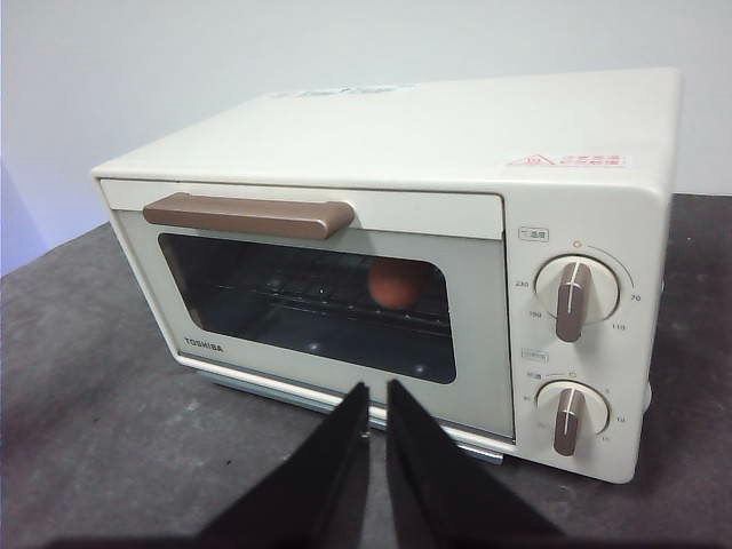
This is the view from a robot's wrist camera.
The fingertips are 0.203 metres off the tabletop.
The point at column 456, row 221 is 0.182 metres above the tabletop.
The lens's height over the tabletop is 0.290 metres.
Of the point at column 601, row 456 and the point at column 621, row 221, the point at column 621, row 221 is higher.
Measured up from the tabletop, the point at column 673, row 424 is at 0.000 metres.
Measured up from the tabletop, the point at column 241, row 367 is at 0.035 metres.
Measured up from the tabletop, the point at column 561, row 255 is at 0.169 metres.
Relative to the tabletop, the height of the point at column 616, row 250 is 0.175 metres.
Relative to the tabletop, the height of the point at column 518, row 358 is 0.104 metres.
